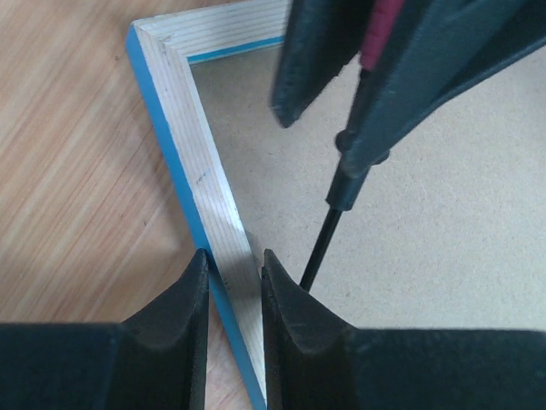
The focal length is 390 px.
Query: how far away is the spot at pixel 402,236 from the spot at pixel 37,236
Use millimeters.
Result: 154mm
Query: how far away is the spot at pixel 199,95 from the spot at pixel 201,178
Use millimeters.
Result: 33mm
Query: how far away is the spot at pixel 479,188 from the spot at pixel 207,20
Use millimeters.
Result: 161mm
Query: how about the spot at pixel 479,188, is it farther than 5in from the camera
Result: yes
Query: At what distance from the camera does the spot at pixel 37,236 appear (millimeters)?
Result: 128mm
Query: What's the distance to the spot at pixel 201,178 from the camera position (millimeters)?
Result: 135mm
